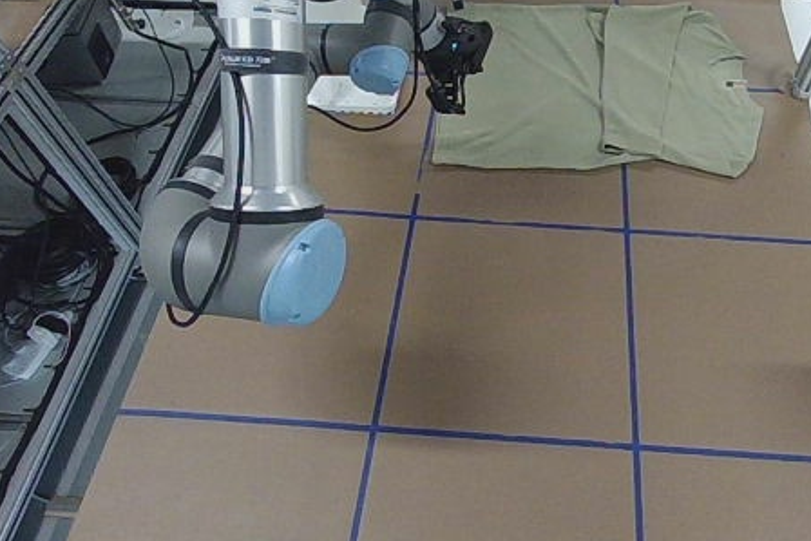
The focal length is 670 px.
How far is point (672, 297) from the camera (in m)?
1.157
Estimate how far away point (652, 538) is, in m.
0.934
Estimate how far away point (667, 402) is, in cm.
104.5
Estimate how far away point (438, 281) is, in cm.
117.1
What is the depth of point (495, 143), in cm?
135.3
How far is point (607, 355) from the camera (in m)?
1.090
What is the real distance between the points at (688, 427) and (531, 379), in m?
0.252
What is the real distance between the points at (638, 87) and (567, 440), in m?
0.801
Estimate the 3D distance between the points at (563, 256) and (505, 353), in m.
0.218
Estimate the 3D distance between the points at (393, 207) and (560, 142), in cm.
36.5
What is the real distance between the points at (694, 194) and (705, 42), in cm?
45.7
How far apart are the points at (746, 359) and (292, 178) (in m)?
0.777
